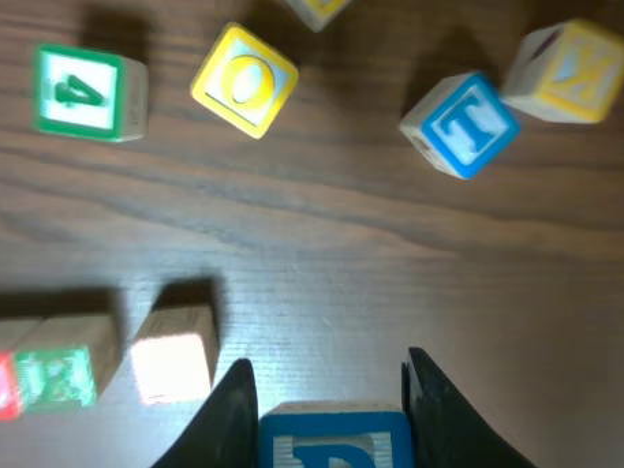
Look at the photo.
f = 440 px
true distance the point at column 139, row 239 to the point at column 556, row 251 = 0.202 metres.
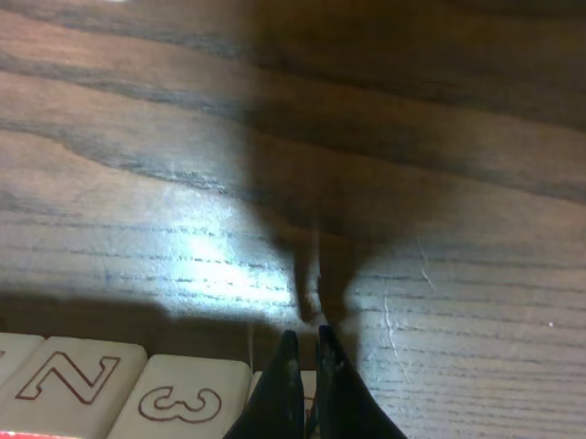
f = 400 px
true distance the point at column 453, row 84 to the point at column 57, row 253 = 0.103 metres.
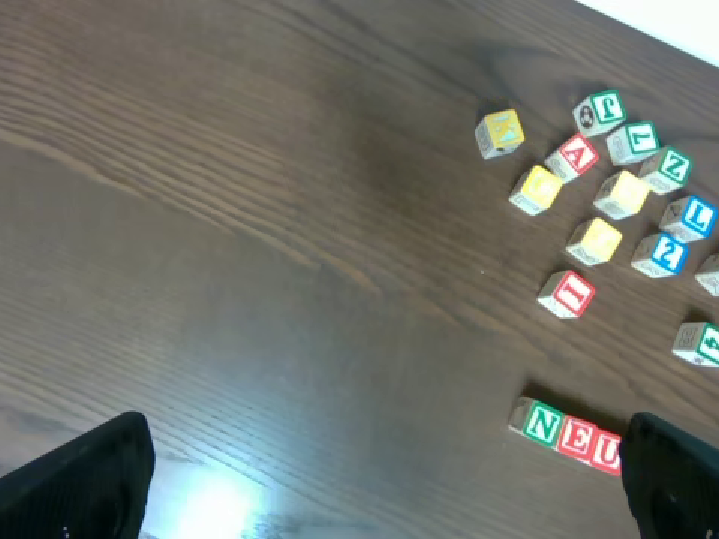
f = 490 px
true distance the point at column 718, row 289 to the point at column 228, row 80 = 0.490 metres.
